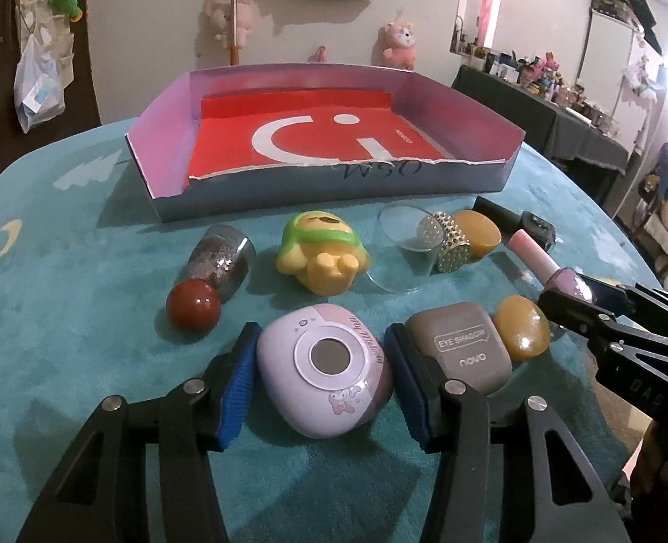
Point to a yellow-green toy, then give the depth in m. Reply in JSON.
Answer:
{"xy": [322, 257], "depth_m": 0.131}

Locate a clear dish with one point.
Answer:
[400,248]

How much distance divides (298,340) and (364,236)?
0.10 meters

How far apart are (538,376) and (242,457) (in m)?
0.15

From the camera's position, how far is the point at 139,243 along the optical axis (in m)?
0.16

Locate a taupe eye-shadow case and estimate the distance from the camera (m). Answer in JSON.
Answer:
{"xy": [461, 351], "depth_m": 0.116}

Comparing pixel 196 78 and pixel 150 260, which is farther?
pixel 196 78

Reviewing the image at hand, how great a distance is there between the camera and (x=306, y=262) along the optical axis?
13.6 centimetres

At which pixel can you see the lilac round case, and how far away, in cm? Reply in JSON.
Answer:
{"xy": [325, 370], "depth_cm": 9.5}

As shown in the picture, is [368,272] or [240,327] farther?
[368,272]

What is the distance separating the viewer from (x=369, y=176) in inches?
7.51

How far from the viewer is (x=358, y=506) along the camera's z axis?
86 mm

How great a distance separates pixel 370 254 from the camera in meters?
0.15

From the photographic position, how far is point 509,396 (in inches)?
4.71

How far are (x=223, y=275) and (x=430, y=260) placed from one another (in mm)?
104

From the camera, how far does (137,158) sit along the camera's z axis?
137 millimetres

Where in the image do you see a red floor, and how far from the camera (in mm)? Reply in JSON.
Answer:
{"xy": [320, 139], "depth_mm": 282}

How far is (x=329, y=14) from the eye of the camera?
892 millimetres

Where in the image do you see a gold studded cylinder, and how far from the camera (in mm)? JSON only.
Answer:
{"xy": [450, 240], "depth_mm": 158}

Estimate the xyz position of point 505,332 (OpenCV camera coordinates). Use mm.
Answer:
(87, 31, 127)

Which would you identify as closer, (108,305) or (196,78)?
(108,305)

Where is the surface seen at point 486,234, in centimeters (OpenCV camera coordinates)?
(10.1, -2.3, 17.3)

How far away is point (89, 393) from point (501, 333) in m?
0.21
